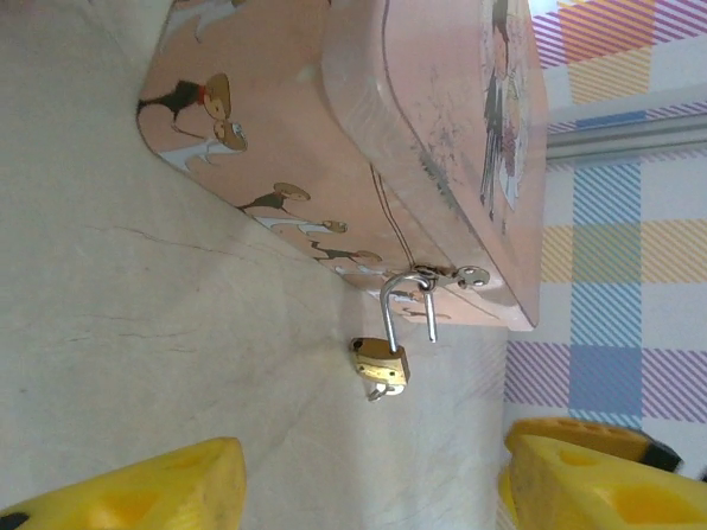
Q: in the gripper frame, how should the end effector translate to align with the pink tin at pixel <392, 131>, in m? right 0.004, up 0.056
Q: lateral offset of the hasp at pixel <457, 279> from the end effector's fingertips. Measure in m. right 0.037
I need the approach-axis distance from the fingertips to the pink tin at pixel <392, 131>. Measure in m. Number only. 0.051
